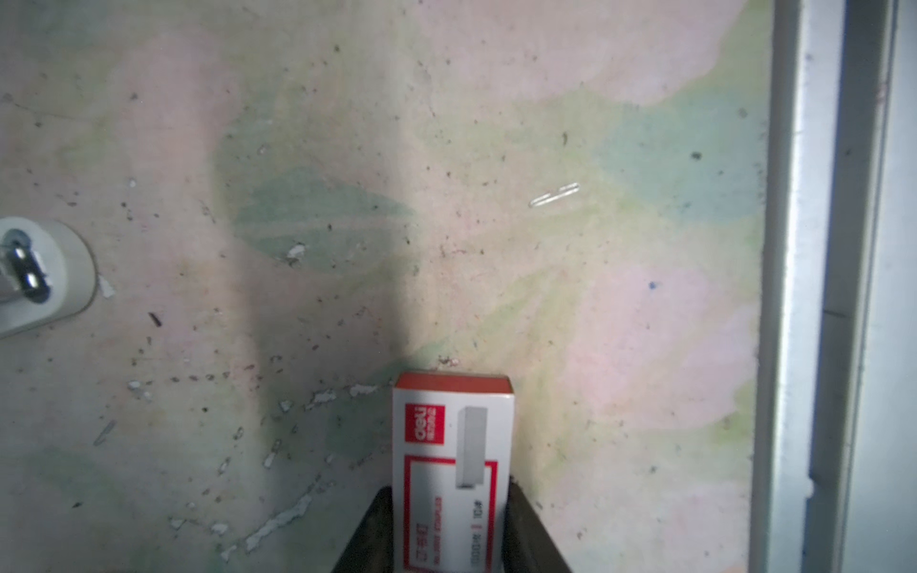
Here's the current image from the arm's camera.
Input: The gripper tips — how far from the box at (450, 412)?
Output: Approximately 0.03 m.
